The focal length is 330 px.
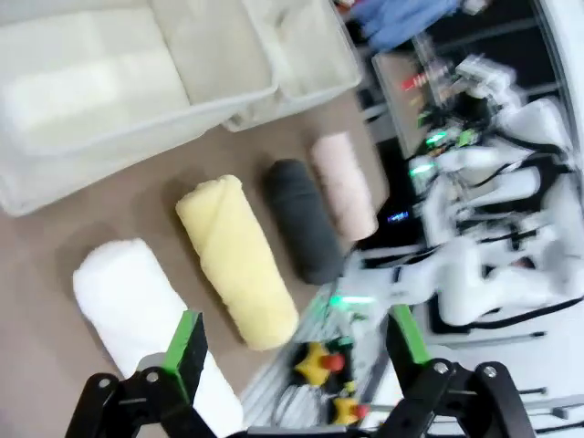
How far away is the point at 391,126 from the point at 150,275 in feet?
5.318

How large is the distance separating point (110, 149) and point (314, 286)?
437 millimetres

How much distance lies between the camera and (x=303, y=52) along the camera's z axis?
0.604 metres

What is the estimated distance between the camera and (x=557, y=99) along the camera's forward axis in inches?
99.14

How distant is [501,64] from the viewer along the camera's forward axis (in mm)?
2769

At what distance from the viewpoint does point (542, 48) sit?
239.7cm

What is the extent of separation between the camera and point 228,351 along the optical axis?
1.304ft

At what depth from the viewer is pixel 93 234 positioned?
0.932 feet

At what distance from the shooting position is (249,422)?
575 mm

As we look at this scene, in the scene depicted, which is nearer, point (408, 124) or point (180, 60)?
point (180, 60)

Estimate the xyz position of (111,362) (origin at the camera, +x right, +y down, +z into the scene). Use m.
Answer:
(-0.176, 0.136, 0.271)

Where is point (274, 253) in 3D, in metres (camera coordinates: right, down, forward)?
(-0.026, 0.044, 0.499)

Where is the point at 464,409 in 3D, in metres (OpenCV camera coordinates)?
(0.058, 0.062, 0.088)

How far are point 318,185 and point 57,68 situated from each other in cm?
49.1

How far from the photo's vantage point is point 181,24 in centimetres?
35.3

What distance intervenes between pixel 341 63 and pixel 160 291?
539mm

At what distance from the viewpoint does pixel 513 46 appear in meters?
2.599

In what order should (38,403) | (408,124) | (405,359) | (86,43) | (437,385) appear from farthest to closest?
(408,124) → (86,43) → (38,403) → (405,359) → (437,385)

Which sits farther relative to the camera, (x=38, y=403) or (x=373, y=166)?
(x=373, y=166)

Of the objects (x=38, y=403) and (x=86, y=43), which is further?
(x=86, y=43)

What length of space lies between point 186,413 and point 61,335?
244 mm

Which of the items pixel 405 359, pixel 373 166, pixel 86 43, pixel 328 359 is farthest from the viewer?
pixel 373 166

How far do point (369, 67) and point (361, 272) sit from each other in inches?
47.11
